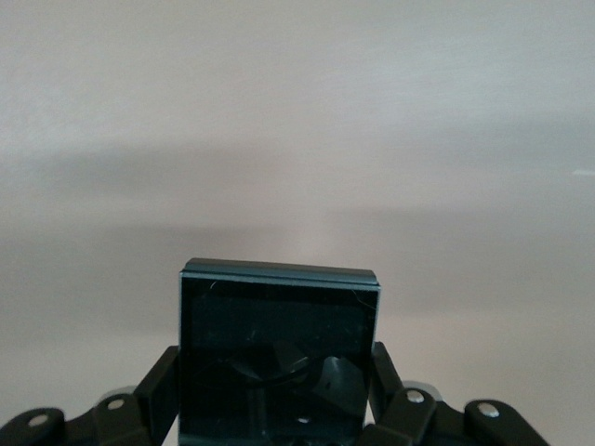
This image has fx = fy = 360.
Query: Depth check: which is nearer the camera, the point at (278, 359) or the point at (439, 410)? Tell me briefly.
Result: The point at (439, 410).
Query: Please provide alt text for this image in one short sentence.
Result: A dark, shiny rectangular piece stands between black jointed gripper parts against a plain pale surface.
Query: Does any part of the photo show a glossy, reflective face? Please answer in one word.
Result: Yes
Query: Need depth of the point at (389, 168) from the camera. No need to be exact. Answer in a sentence.
Result: The depth is 26 cm.
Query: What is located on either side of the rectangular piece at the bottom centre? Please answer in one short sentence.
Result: Black jointed arms with silver-coloured fasteners are located on either side of it.
Query: Between the point at (580, 305) and the point at (439, 410), what's the distance? No need to be exact. Tell me briefly.
Result: Straight line: 27 cm.
